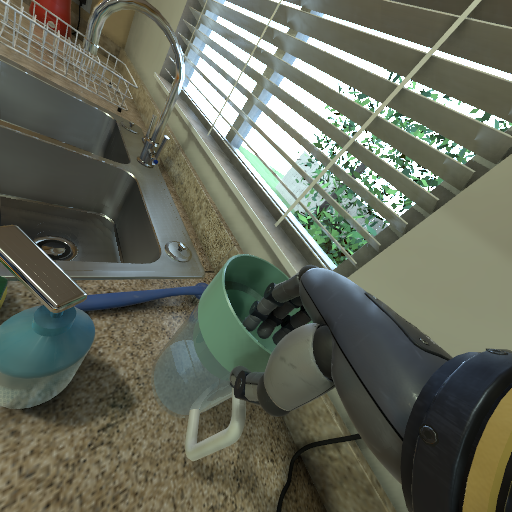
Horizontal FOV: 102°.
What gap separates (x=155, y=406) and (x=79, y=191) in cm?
61.6

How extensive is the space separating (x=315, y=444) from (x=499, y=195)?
433 mm

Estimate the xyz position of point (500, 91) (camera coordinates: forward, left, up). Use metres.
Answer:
(0.263, -0.313, 0.211)

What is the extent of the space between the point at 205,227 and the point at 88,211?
1.250 feet

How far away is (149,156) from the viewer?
2.153 feet

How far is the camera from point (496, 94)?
26.8 cm

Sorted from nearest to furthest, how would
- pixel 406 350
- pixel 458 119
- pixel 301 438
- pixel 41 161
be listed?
pixel 406 350 < pixel 458 119 < pixel 301 438 < pixel 41 161

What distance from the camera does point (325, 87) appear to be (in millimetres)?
409

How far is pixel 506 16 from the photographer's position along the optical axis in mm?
280

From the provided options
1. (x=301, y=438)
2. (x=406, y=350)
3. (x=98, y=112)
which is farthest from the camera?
(x=98, y=112)

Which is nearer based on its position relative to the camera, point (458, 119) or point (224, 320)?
point (224, 320)

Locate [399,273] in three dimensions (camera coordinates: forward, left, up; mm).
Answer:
(301, -211, -26)

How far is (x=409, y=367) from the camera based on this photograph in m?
0.063

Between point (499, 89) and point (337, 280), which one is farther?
point (499, 89)

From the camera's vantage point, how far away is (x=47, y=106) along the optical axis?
2.265 ft

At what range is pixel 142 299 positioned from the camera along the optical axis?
34.2 cm

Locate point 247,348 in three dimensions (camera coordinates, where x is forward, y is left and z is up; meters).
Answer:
(0.179, 0.007, -0.081)

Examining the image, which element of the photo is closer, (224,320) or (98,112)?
(224,320)

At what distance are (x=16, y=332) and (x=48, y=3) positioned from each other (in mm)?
1690

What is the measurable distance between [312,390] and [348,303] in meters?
0.041

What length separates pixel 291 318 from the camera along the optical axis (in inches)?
7.70

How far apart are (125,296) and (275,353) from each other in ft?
1.036

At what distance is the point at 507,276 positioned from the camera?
23.5 centimetres
